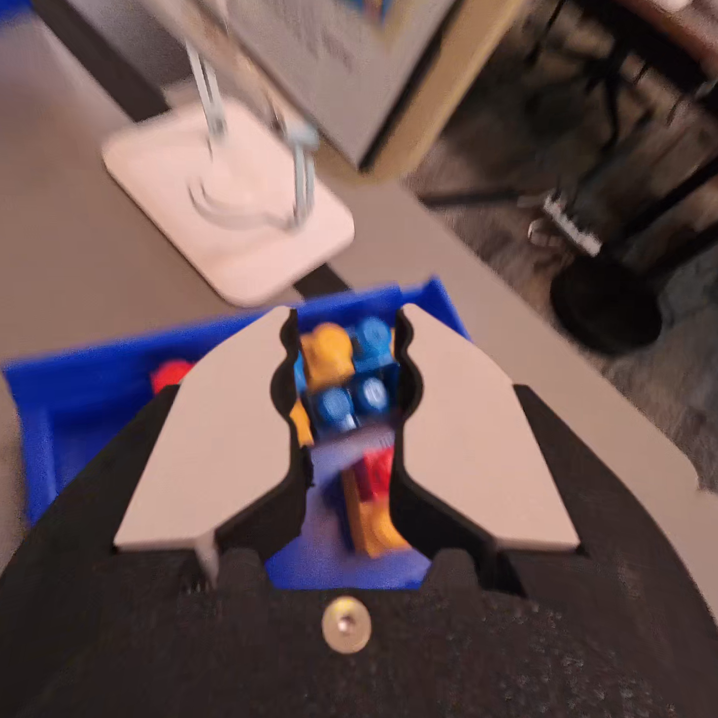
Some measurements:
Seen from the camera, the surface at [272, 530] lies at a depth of 72 millimeters.
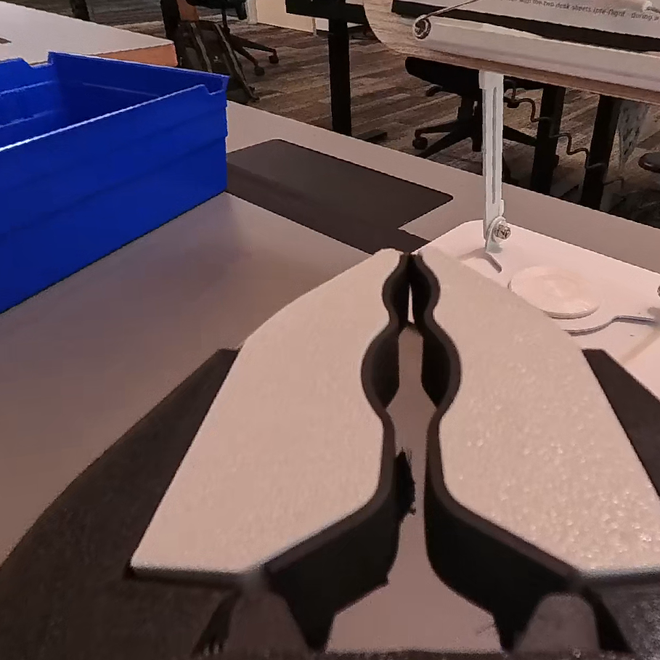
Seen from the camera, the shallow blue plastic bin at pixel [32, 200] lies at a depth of 395 millimeters.
